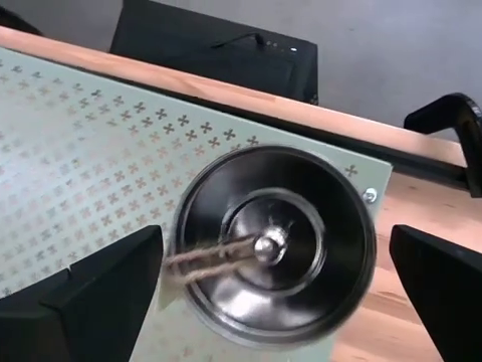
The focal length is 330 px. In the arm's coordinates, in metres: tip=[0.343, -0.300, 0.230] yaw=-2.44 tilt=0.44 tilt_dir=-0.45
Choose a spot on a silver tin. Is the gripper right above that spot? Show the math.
Silver tin: at (270, 246)
Spot straight below the gripper: (300, 222)
Gap right in the picture ≈ -0.015 m
Gap up in the picture ≈ -0.013 m
Picture right, in the arm's axes = (cos(yaw), sin(yaw)) = (cos(-2.44), sin(-2.44)) = (-0.764, -0.645)
Picture up, in the arm's axes = (-sin(yaw), cos(yaw)) = (0.645, -0.764)
Move = gap right × picture right + gap up × picture up = -0.015 × (-0.764, -0.645) + (-0.013) × (0.645, -0.764) = (0.003, 0.020) m
Target = tip + move = (0.343, -0.300) + (0.003, 0.020) = (0.346, -0.280) m
Length of the move = √(0.003² + 0.020²) = 0.02022 m
Lined up (within 0.02 m)? 0.02022 ≥ 0.02, so no
